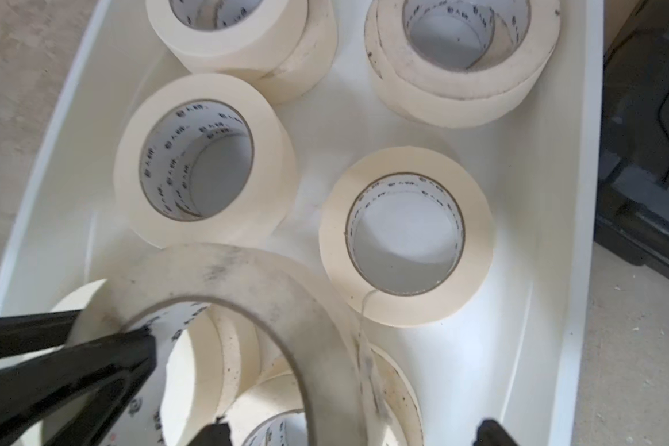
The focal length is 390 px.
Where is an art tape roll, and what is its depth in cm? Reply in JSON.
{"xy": [405, 220], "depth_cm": 30.0}
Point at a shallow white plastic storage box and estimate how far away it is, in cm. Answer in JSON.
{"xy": [493, 362], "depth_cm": 26.1}
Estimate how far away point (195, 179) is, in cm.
33.5
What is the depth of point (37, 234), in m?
0.248
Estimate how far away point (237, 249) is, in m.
0.125
